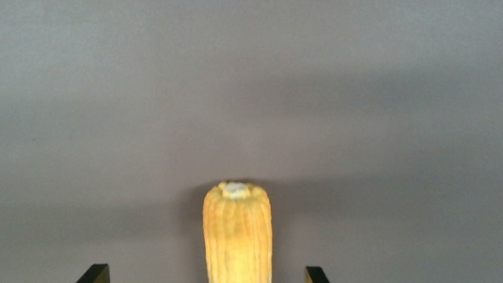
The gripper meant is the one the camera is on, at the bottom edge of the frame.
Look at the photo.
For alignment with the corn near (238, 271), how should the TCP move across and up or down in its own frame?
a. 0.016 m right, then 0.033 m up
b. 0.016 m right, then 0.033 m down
b. 0.016 m right, then 0.033 m down
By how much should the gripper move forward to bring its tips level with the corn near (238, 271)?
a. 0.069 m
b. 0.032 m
a. 0.069 m
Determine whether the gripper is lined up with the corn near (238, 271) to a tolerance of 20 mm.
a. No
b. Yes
a. No
